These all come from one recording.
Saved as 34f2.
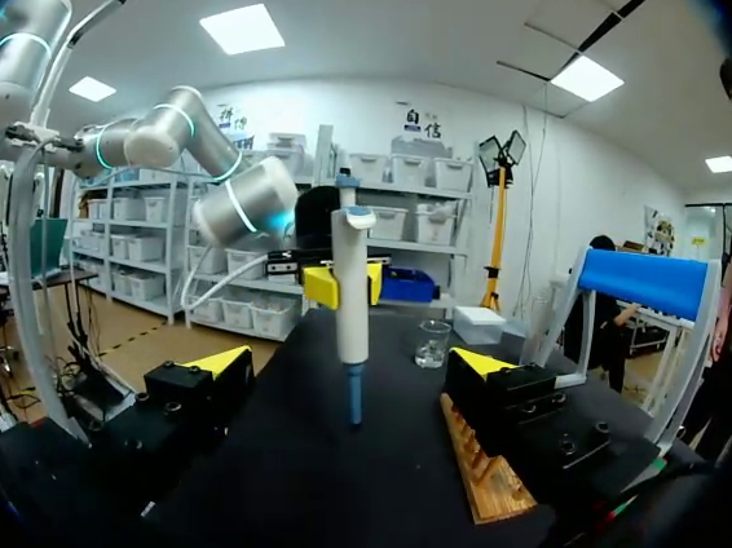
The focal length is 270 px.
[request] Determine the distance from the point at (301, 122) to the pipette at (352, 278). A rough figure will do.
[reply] ~9 feet.
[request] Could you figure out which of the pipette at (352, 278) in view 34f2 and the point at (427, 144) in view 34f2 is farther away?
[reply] The point at (427, 144) in view 34f2.
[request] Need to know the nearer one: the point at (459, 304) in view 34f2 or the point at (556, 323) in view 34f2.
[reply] The point at (556, 323) in view 34f2.
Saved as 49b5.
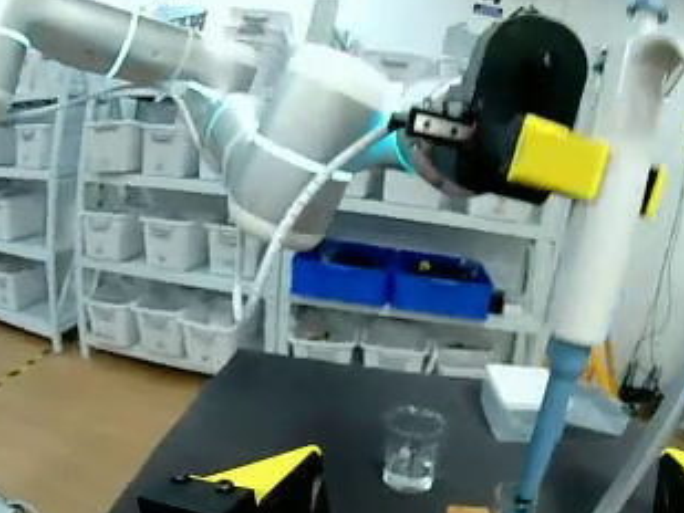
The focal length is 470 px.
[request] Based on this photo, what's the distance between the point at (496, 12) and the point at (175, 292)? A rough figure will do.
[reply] ~7 feet.
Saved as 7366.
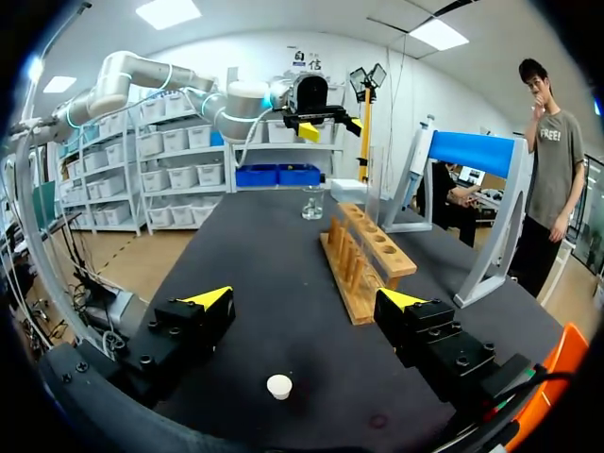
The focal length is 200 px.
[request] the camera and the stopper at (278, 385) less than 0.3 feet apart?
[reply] No.
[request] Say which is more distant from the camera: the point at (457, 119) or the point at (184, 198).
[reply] The point at (457, 119).
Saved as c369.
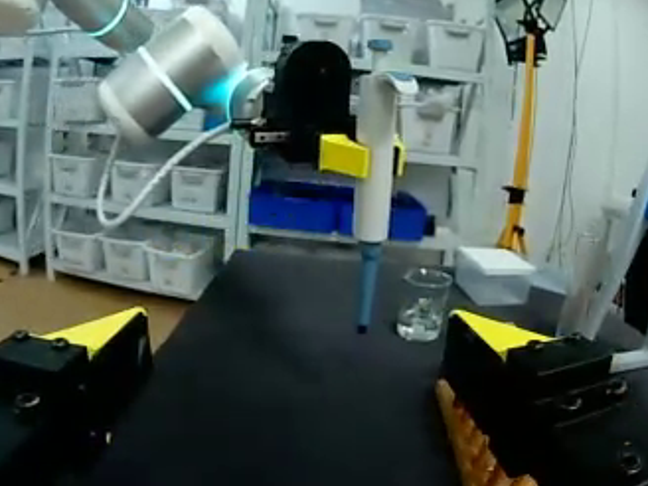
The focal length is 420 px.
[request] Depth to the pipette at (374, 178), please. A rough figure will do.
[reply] ~1 foot.
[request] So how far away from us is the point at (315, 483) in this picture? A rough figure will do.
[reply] ~1 foot.
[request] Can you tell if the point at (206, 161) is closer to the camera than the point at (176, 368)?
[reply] No.
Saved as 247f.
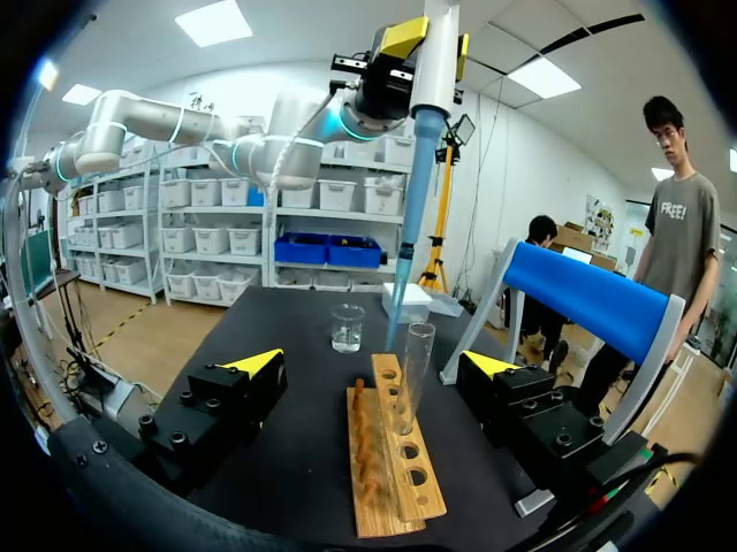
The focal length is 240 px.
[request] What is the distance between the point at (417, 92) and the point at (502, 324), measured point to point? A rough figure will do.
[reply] ~8 feet.
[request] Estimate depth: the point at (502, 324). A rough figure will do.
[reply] ~7 feet.
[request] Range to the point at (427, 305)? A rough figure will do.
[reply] ~2 feet.
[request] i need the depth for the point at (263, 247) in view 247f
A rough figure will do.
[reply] ~6 feet.
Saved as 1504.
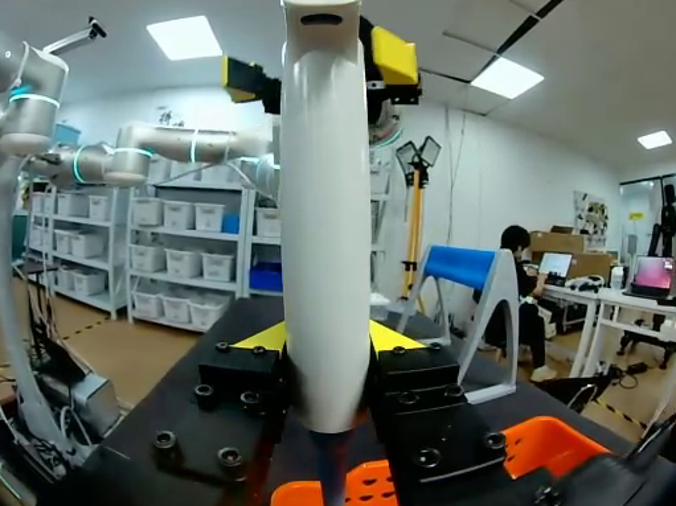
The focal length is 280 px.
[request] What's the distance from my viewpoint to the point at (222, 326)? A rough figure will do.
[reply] ~2 feet.
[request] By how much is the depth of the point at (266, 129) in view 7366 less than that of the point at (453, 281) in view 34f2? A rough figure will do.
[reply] 2 feet.
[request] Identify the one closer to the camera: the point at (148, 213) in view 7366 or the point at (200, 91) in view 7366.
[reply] The point at (200, 91) in view 7366.
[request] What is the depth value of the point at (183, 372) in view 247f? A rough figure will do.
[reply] ~1 foot.
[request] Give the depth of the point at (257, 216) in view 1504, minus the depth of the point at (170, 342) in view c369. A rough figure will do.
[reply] 6 feet.
